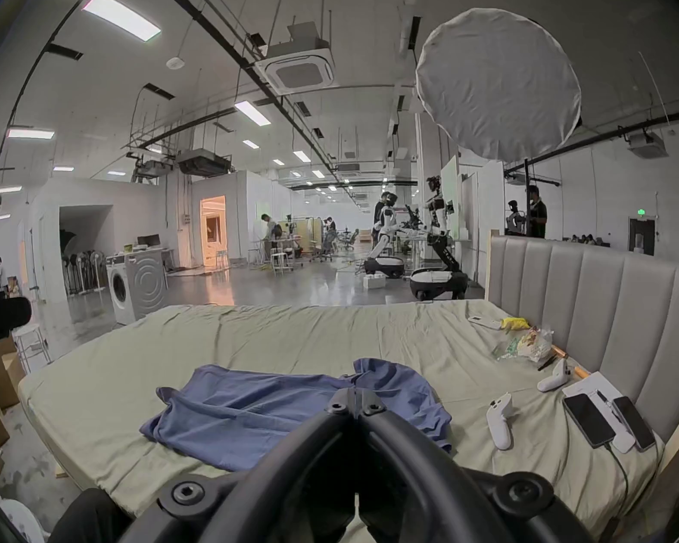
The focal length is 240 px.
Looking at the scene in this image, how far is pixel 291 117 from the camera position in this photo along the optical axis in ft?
16.43

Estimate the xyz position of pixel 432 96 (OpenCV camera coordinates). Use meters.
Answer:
(0.469, -0.936, 1.021)

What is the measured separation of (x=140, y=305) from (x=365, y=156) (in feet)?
25.10

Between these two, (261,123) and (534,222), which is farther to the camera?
(261,123)

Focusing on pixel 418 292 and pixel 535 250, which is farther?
pixel 418 292

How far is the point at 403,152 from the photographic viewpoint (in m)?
6.95

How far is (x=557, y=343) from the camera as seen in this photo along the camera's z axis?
0.56m

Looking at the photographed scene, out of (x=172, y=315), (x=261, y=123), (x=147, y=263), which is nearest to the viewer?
(x=172, y=315)

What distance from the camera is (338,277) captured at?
191.11 inches

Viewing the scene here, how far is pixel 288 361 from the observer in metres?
0.69

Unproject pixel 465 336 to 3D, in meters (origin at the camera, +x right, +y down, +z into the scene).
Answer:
(0.436, 0.224, 0.754)

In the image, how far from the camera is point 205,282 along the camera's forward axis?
5.07 metres

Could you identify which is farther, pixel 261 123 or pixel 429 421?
pixel 261 123

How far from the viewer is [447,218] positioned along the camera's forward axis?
2.76 m

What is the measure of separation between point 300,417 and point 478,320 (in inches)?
31.00

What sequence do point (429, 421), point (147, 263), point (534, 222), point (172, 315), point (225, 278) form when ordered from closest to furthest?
point (429, 421) → point (172, 315) → point (147, 263) → point (534, 222) → point (225, 278)

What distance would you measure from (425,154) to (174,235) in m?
7.67

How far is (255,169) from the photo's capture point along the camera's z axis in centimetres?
757.0

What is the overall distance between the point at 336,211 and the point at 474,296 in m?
5.41

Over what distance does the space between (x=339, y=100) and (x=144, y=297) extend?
710.8 centimetres

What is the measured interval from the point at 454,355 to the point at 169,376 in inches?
33.91

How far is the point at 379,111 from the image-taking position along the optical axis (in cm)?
659.5

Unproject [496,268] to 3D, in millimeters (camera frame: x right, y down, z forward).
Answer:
(763, -27, 1031)
